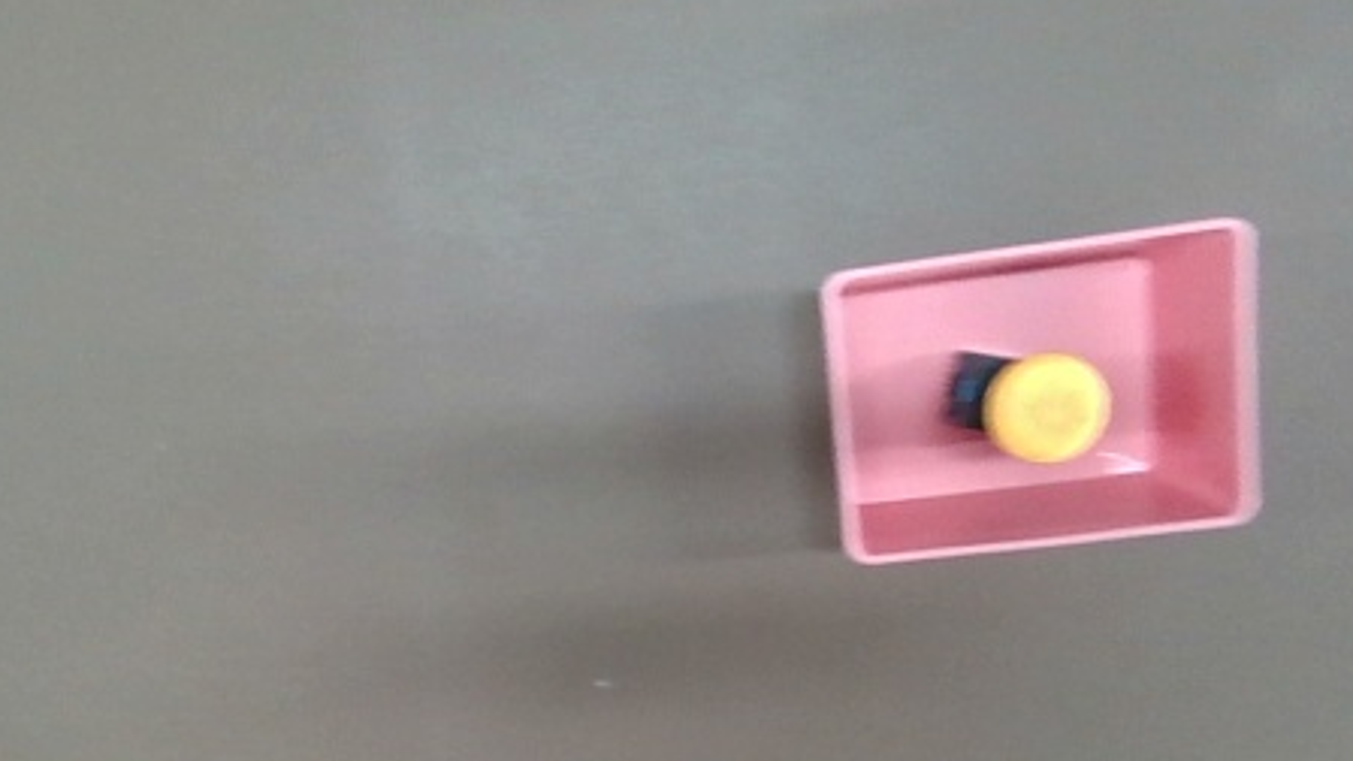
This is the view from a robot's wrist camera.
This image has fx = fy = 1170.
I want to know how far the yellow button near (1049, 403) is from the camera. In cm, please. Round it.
41 centimetres
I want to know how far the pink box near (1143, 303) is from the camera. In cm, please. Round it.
47 centimetres
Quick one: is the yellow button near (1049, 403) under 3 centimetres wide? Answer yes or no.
No
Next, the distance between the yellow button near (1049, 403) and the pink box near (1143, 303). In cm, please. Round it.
11 centimetres
